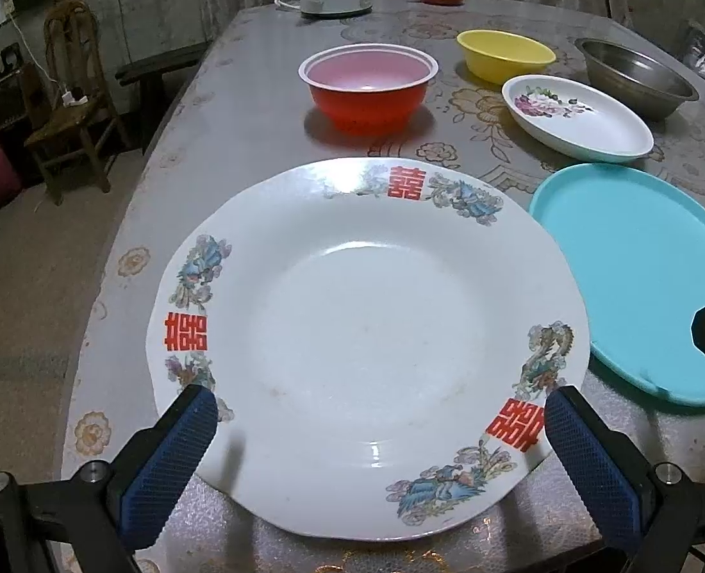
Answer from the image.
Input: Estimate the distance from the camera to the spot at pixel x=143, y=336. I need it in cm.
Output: around 20.7 cm
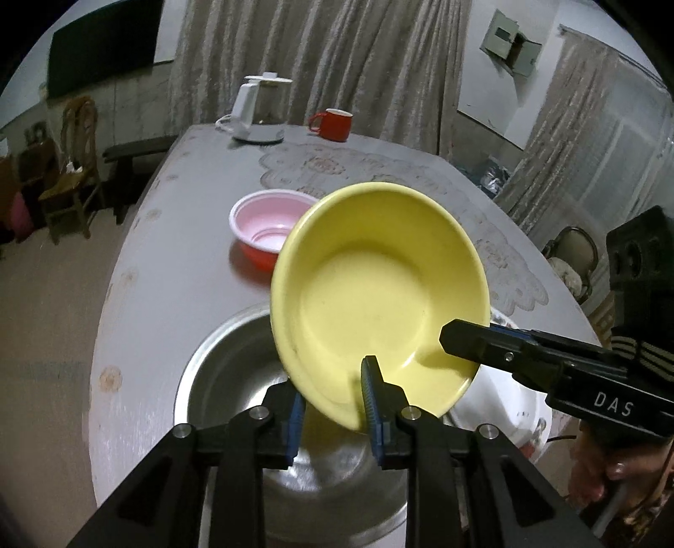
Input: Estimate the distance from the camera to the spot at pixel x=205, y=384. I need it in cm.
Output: around 14.5 cm
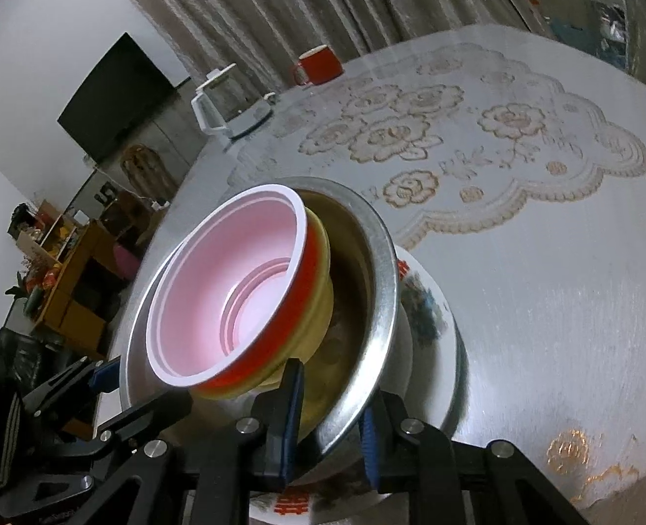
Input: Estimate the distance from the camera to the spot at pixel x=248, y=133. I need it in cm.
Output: around 66.7 cm
